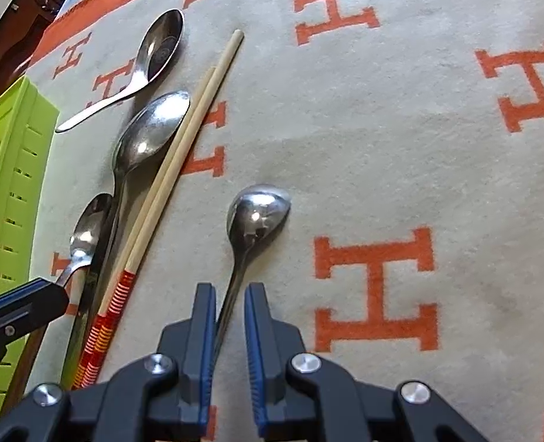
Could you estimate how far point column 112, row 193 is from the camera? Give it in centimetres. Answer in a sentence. Relative to the camera, point column 112, row 193 sits at a depth of 19.7cm.
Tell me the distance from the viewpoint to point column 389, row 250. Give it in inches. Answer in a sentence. In this image, the depth of point column 389, row 250 is roughly 5.0in.
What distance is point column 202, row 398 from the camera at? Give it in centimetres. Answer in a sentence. In camera coordinates, point column 202, row 398 has a depth of 7.3cm.
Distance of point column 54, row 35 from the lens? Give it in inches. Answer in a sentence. Seen from the camera, point column 54, row 35 lies at a depth of 13.7in.
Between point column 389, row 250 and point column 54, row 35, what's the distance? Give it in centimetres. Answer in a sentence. A string stretched from point column 389, row 250 to point column 54, row 35 would measure 45.9cm.
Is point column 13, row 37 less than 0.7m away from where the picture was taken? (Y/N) Y
